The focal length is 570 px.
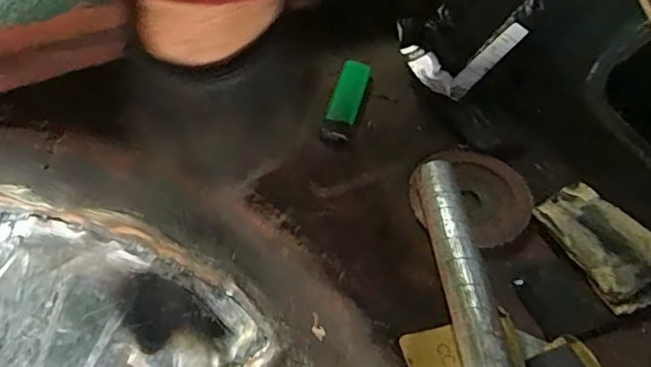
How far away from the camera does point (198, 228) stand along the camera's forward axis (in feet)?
1.45

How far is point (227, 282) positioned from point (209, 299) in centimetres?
2.2

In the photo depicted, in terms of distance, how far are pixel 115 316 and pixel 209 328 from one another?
0.08 meters

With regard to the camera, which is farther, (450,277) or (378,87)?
(378,87)

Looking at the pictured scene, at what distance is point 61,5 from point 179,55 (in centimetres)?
22.4

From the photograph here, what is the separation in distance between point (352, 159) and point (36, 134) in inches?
9.29

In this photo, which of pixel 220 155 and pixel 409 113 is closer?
pixel 220 155

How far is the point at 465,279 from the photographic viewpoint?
337 millimetres

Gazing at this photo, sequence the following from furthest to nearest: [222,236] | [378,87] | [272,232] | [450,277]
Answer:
[378,87], [222,236], [272,232], [450,277]

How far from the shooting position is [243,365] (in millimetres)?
457

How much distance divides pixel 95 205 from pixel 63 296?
80 mm

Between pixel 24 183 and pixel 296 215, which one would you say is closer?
pixel 296 215

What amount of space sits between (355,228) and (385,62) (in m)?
0.17

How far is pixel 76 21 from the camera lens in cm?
41.9

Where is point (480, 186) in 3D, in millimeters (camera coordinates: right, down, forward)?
(111, 2, 413)

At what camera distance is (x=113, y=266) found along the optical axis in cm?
48.2

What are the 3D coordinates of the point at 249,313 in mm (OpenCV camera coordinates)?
(-62, 106, 466)

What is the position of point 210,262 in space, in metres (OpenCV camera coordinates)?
(-0.094, 0.064, 0.469)

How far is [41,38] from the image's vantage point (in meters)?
0.42

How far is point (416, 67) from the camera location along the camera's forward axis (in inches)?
17.00

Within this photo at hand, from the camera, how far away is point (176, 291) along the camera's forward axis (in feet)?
1.57

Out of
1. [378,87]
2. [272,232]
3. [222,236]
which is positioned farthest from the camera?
[378,87]

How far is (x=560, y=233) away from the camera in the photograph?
1.283ft
